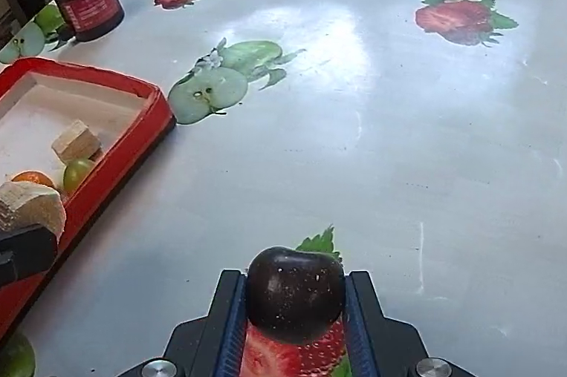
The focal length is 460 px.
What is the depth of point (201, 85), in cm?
30.9
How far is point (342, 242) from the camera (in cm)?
20.6
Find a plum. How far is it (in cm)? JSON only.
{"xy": [293, 290], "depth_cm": 11.7}
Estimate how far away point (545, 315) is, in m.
0.161
